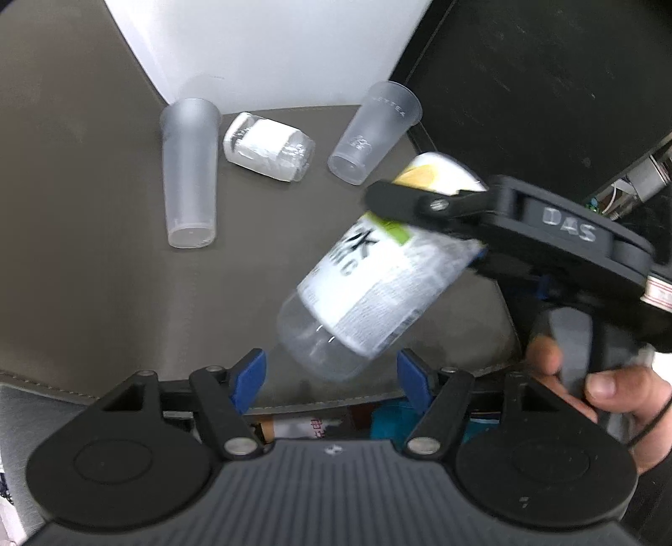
Input: Estimate the distance from the camera to the white label located at <269, 147>. I need it in millimeters. Answer in a sentence.
Output: Looking through the camera, the white label located at <269, 147> is about 327 mm away.
Input: Not the pixel distance, the real one: how far is the point located at <269, 51> from the tall frosted cup located at <191, 172>? I need it in millimeters. Answer in a sentence.
Output: Measured point to point, the point located at <269, 51> and the tall frosted cup located at <191, 172> are 214 mm apart.
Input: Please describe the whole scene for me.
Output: A grey-brown surface holds two translucent cups and a small clear bottle lying on its side. Above it, a black gripper marked DAS holds a larger bottle with a mostly white label, and a person's hand is at the right. My own gripper with blue tips is at the bottom of the view.
Input: Which lies at the greater depth: the point located at <269, 51> or the point located at <84, 294>? Answer in a sentence.
Output: Of the point located at <269, 51> and the point located at <84, 294>, the camera is farther from the point located at <269, 51>.
Input: In terms of depth, which comes first from the camera: point <112, 132> or the tall frosted cup located at <191, 172>? Answer in a sentence.
Output: Of the tall frosted cup located at <191, 172> and point <112, 132>, the one nearer the lens is point <112, 132>.
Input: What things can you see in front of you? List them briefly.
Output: I can see two frosted plastic cups, a small clear bottle with a white label, a larger labelled bottle held by a black gripper, and a person's hand.
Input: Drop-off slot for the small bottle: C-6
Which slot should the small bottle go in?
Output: The small bottle should go in slot C-6.
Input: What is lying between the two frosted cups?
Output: A small clear bottle with a white label
